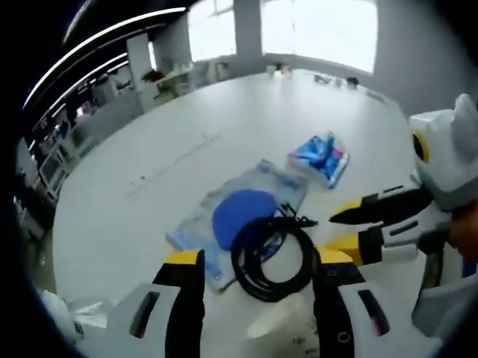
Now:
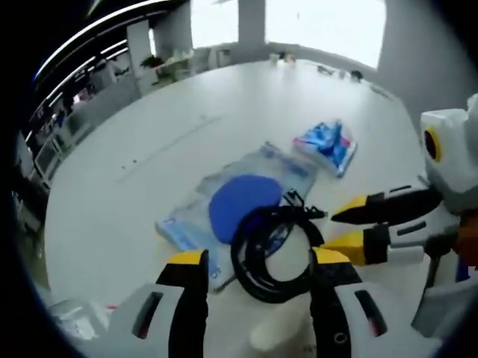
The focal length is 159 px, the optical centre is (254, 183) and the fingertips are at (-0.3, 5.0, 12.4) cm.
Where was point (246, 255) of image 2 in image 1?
[245, 260]
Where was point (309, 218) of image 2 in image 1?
[301, 226]
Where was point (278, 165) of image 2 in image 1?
[273, 180]
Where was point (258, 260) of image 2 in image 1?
[255, 264]
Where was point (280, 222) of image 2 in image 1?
[274, 231]
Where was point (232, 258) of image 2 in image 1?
[233, 263]
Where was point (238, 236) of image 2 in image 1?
[237, 244]
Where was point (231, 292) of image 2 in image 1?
[232, 292]
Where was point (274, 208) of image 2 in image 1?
[270, 219]
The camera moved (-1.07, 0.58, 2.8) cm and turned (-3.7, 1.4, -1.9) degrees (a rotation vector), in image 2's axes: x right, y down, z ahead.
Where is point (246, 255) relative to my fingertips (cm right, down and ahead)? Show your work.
In image 1: (245, 260)
Lens distortion: small
Corrected for the turn = (245, 260) rotated by (3.7, -1.4, 1.9) degrees = (239, 247)
Disparity in y = 247 - 255 = -8 px, too small to triangulate
Estimated depth ≈ 15.7 cm
Right of the camera ≈ -0.9 cm
Down from the camera ≈ 7.6 cm
Offset = (right, down, depth) - fingertips = (-0.9, 7.6, 15.7) - (-0.3, 5.0, 12.4) = (-0.6, 2.6, 3.3) cm
Between the fingers? no
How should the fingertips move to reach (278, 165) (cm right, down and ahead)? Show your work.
In image 1: (273, 180)
Lens distortion: small
Corrected for the turn = (273, 180) rotated by (3.7, -1.4, 1.9) degrees = (269, 170)
Disparity in x = 269 - 278 = -9 px, too small to triangulate
Estimated depth ≈ 24.4 cm
Right of the camera = (x - centre x) · depth / focal length = (278 - 254) · 24.4 / 159 = 3.7 cm
Down from the camera = (y - centre y) · depth / focal length = (165 - 183) · 24.4 / 159 = -2.8 cm
Offset = (right, down, depth) - fingertips = (3.7, -2.8, 24.4) - (-0.3, 5.0, 12.4) = (4.0, -7.8, 12.0) cm
Between the fingers? no
